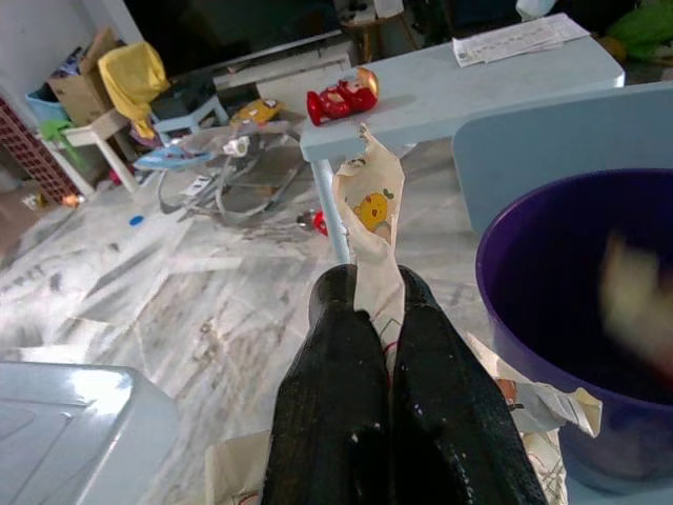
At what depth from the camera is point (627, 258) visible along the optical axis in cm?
49.2

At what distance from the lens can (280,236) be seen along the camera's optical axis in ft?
5.133

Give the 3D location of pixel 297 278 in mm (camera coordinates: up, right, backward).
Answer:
(-81, -136, -1375)

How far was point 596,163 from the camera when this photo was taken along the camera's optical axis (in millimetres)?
525

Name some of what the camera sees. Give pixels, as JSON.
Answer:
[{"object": "cream printed wrapper", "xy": [370, 205]}]

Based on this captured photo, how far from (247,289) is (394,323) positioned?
1369mm

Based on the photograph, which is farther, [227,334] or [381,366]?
[227,334]

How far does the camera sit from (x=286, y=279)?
1.386 meters

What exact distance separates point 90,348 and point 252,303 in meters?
0.572

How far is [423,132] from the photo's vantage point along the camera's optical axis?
3.132 ft

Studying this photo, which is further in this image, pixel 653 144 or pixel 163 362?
pixel 163 362

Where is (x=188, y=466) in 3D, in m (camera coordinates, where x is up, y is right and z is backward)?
(-0.502, -0.354, -1.000)

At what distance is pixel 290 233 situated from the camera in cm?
156.2

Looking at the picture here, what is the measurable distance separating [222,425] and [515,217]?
0.896 meters

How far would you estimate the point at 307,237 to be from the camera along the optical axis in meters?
1.518

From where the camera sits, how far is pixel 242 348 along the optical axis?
122.1 centimetres

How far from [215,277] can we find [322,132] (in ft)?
2.327

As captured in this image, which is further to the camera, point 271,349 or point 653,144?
point 271,349
